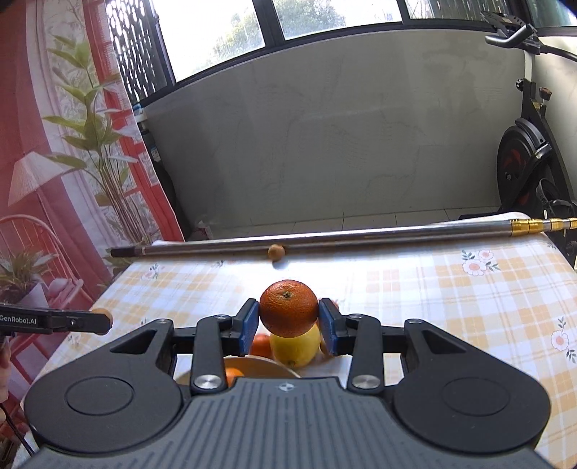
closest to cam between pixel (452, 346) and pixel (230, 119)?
Pixel (452, 346)
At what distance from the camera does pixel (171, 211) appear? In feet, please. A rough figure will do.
4 ft
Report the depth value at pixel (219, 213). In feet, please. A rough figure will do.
6 ft
